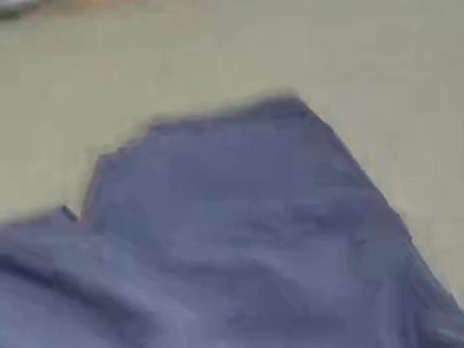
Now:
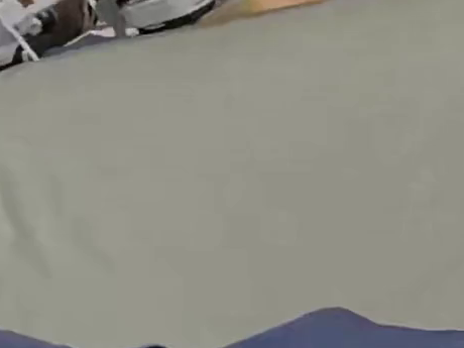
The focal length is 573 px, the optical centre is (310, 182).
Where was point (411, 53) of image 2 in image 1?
[198, 58]
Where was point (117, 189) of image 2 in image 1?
out of view
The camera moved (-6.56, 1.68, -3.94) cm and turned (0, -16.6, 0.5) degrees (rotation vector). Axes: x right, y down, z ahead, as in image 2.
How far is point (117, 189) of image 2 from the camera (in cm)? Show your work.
Match in image 1: out of view, so can't triangulate
Depth by eye: about 56.3 cm
